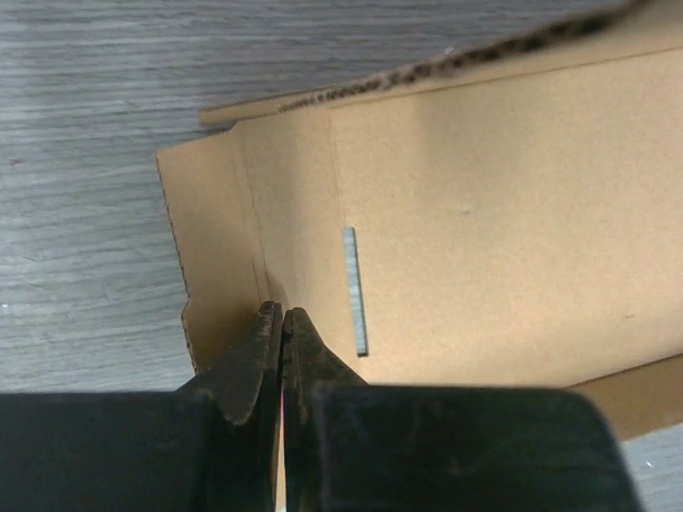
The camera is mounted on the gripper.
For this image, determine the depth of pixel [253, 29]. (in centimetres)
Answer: 13.5 cm
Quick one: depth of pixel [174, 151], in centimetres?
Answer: 13.5 cm
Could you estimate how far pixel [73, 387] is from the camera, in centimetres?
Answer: 15.1 cm
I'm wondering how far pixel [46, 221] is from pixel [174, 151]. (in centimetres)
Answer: 4.4 cm
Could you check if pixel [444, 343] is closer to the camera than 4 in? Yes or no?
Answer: no
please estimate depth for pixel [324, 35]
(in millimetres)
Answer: 142 mm
